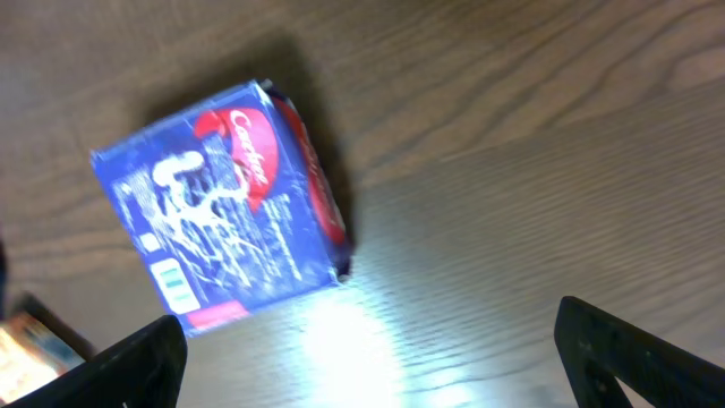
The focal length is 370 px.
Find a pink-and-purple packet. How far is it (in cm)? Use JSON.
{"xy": [212, 179], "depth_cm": 20.1}
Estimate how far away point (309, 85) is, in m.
0.245
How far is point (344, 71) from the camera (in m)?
0.242
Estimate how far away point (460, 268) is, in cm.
25.8
